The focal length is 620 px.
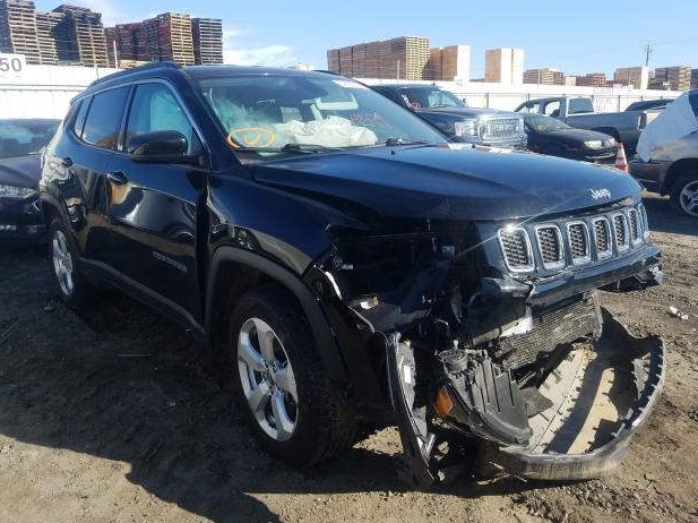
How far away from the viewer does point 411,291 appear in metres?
2.49

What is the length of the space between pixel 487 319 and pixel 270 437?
1233 millimetres

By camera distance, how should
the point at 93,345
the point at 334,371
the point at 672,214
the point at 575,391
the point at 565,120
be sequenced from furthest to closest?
the point at 565,120, the point at 672,214, the point at 93,345, the point at 575,391, the point at 334,371

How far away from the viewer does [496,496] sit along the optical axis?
277 cm

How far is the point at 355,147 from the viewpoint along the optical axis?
3.49 meters

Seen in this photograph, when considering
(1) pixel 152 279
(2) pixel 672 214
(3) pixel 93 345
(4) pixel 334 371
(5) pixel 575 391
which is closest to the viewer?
(4) pixel 334 371

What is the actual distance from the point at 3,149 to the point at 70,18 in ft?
46.6

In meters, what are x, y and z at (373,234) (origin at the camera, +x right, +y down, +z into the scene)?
(0.10, -0.11, 2.54)

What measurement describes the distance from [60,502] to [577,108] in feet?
60.7

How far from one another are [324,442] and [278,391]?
0.36 metres

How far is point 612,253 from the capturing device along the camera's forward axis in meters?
2.81

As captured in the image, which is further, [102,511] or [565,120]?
[565,120]

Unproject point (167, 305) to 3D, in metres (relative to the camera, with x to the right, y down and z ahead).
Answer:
(-1.09, 0.26, 3.75)

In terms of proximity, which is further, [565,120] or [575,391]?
[565,120]

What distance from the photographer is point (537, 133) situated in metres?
13.9

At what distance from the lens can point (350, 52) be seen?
32.8 meters

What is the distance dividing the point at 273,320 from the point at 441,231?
2.80 feet

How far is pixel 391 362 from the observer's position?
7.54 feet

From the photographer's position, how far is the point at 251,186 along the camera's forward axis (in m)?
2.97

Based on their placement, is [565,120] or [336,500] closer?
[336,500]

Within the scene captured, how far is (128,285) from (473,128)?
7593 mm

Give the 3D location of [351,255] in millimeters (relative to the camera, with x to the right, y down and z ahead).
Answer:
(9, -26, 2586)

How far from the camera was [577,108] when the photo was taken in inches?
729
